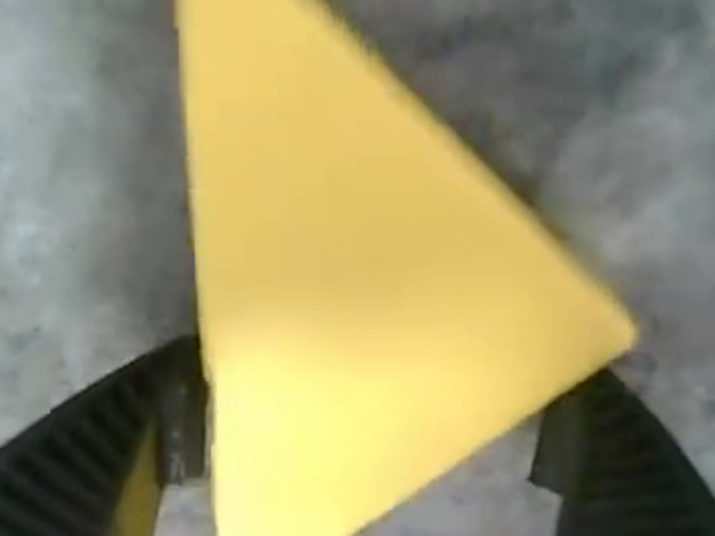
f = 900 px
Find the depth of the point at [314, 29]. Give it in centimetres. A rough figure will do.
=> 9 cm
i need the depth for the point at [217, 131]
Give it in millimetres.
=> 94 mm
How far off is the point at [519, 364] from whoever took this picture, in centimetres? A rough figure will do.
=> 11 cm
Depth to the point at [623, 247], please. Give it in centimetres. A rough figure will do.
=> 11 cm
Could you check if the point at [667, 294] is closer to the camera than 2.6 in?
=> no
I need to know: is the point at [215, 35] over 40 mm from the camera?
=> yes
